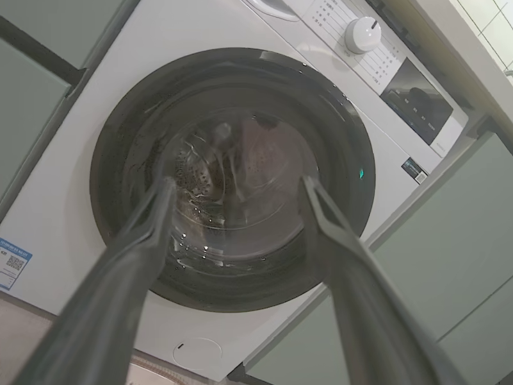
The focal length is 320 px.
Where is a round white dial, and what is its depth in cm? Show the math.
Location: (363, 34)
Opposite edges: (343, 35), (381, 35)
Apparent size = 381 − 343 = 38 px
True size ≈ 6.3 cm
Depth = focal length × true size / apparent size = 320 × 6.3 / 38 = 53.1 cm
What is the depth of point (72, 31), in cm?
45.1
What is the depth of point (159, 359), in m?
0.72
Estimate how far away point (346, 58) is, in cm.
51.5
